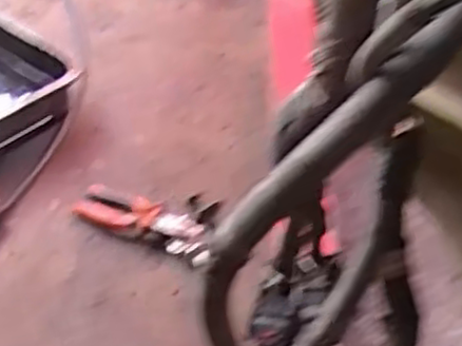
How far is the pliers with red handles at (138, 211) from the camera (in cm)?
108.3
